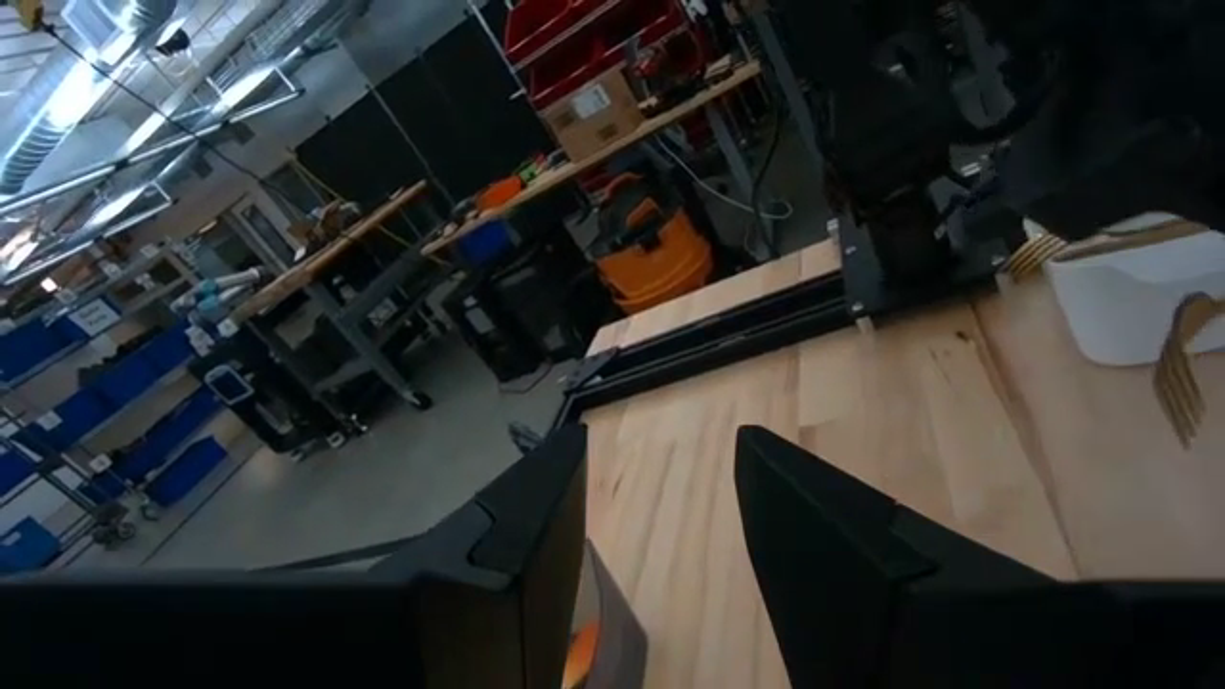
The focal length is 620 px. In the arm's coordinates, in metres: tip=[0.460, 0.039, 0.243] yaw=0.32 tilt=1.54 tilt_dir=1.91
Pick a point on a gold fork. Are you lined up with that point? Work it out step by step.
Gold fork: at (1176, 385)
Going straight down, the gripper lands: below the image
Error right in the image ~ 0.219 m
Error up in the image ~ 0.212 m
Image right, in the arm's axes = (cos(yaw), sin(yaw)) = (cos(0.32), sin(0.32)) = (0.949, 0.315)
Image up, in the arm's axes = (-sin(yaw), cos(yaw)) = (-0.315, 0.949)
Move = error right * image right + error up * image up = 0.219 * (0.949, 0.315) + 0.212 * (-0.315, 0.949) = (0.141, 0.270) m
Goal = tip + move = (0.460, 0.039) + (0.141, 0.270) = (0.601, 0.309) m
Length of the move = sqrt(0.141**2 + 0.270**2) = 0.305 m
Lined up (within 0.02 m)? 0.305 >= 0.02, so no
